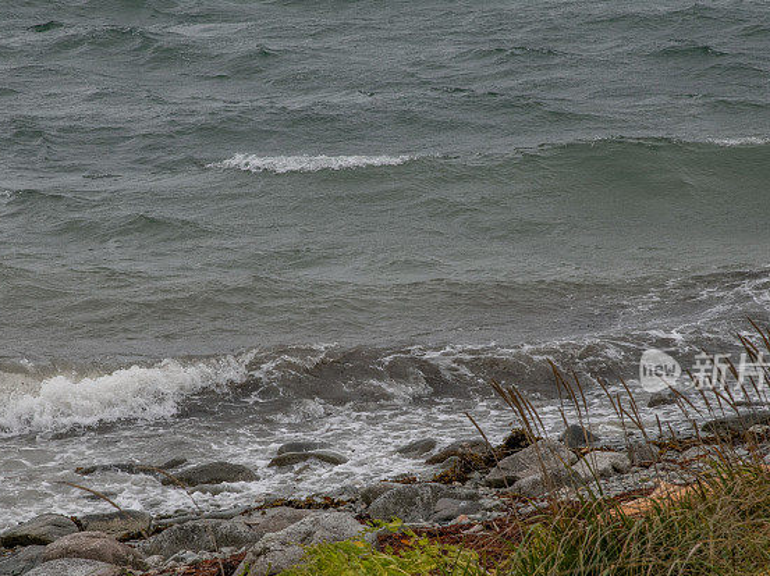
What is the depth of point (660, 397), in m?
20.812
